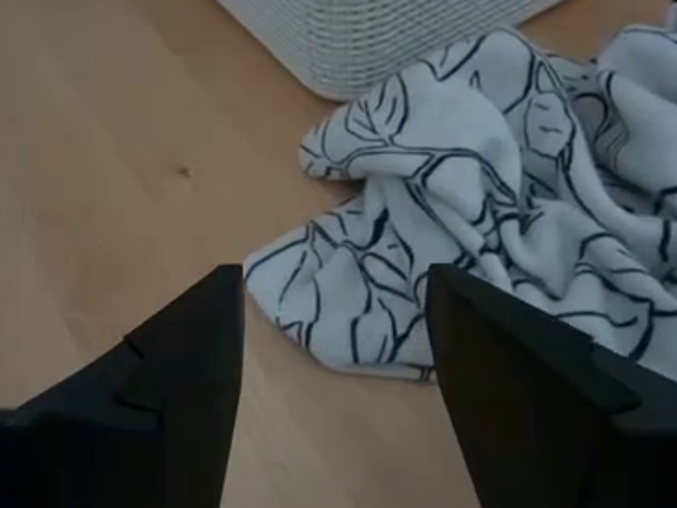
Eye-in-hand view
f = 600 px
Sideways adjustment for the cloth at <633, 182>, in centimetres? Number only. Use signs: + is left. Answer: -8.0
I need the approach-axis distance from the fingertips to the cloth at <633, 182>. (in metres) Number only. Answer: 0.050
